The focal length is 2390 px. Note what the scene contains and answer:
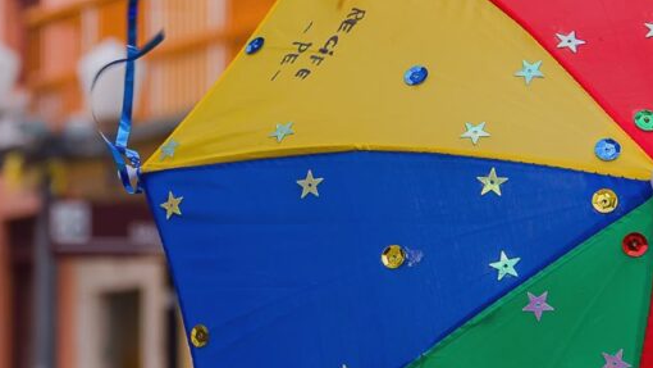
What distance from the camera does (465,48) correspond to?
337 centimetres

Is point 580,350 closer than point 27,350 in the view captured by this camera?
Yes

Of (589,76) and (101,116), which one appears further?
(101,116)

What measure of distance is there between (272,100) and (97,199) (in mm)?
9028

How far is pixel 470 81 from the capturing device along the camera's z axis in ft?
10.9

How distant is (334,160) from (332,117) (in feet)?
0.26

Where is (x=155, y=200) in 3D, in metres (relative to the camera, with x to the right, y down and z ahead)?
(-0.25, 0.02, 3.50)

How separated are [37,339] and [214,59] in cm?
191

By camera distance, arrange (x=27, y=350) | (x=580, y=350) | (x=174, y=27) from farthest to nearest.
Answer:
(x=27, y=350)
(x=174, y=27)
(x=580, y=350)

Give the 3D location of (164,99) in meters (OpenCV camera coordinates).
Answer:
(-0.92, -0.48, 13.58)

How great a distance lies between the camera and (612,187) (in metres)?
3.12

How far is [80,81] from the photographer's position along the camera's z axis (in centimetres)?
1424

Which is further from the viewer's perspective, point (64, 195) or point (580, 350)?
point (64, 195)

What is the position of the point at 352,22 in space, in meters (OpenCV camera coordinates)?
(0.04, -0.24, 3.48)

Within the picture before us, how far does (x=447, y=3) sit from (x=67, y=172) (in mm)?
10898

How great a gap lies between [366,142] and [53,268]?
9.03m

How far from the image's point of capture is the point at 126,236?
38.2 ft

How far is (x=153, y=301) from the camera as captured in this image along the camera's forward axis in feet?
47.6

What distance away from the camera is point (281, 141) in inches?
135

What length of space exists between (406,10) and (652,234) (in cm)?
57

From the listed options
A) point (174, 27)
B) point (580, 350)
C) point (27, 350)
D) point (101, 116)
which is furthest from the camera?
point (27, 350)

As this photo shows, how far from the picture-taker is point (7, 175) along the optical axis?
1521 centimetres

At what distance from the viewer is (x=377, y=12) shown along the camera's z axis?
349 centimetres
